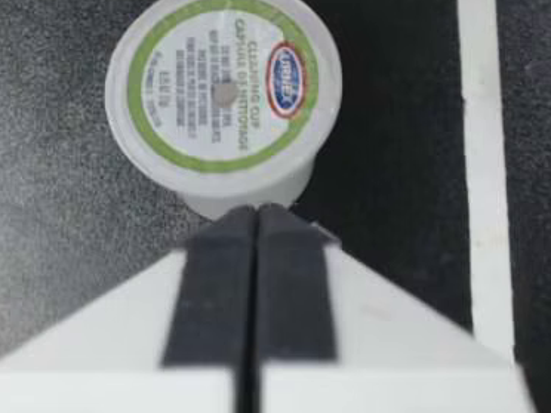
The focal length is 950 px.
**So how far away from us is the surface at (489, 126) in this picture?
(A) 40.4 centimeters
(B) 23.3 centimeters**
(B)

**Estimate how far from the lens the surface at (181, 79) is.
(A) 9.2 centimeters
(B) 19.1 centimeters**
(B)

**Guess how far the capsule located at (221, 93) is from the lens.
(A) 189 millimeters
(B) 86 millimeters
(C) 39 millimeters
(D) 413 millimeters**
(A)

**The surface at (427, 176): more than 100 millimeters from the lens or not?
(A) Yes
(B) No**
(A)

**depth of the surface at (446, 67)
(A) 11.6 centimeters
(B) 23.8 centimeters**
(B)

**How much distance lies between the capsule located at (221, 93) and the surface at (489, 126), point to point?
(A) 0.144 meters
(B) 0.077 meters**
(B)

